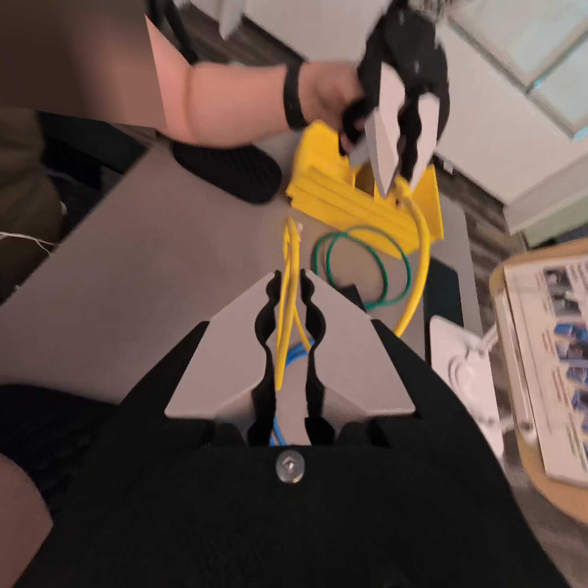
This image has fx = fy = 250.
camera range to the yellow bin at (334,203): 17.4 in
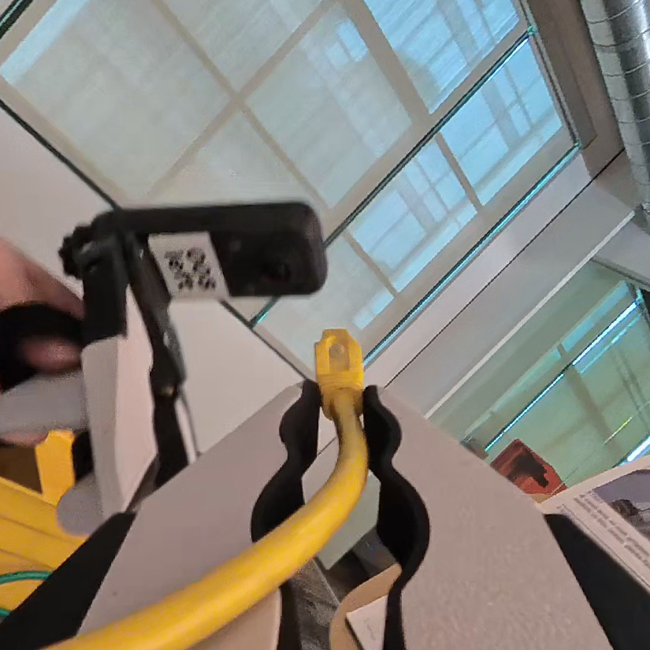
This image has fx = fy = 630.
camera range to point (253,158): 123.2 in
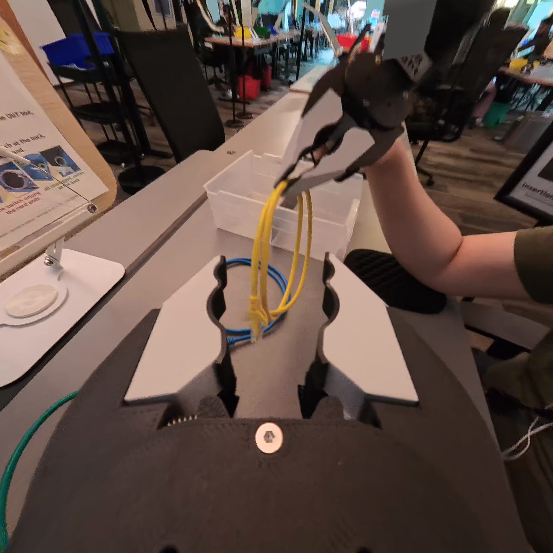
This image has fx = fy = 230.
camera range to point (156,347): 3.0 in
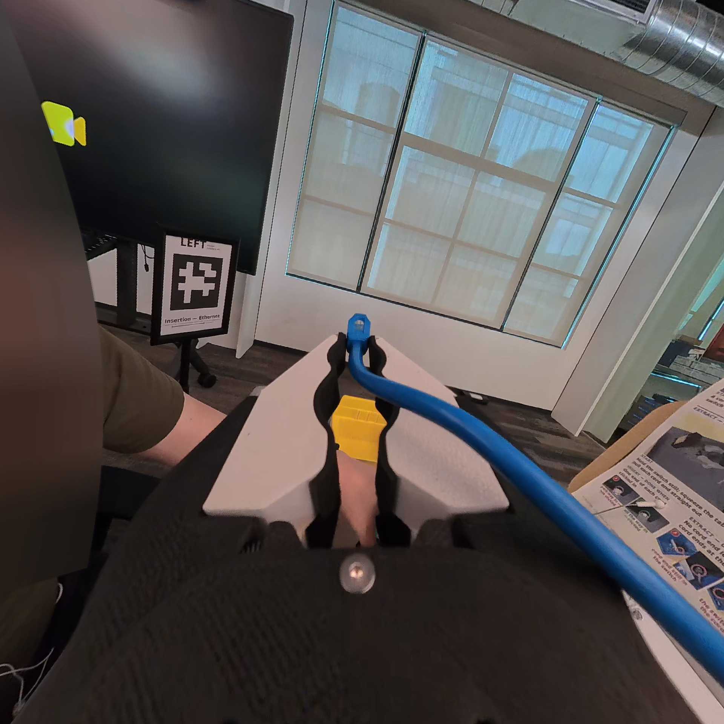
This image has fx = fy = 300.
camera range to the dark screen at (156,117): 48.1 in
